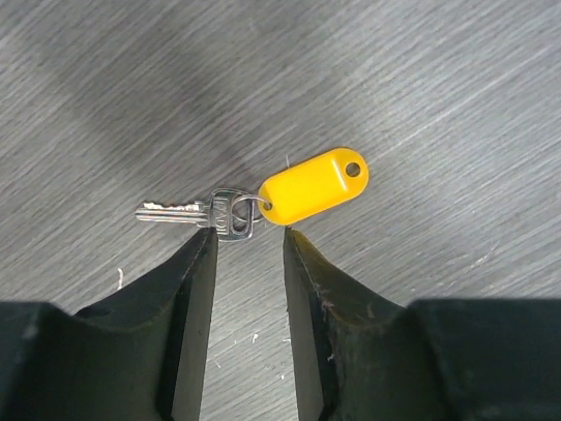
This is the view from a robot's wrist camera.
Prompt: Is the yellow-tagged key at [333, 177] narrow enough to grasp if the fingers open to 4 cm?
Response: yep

Prompt: right or left: where does the yellow-tagged key at [333, 177] have to go to get to the silver key at [213, 211]?
Response: left

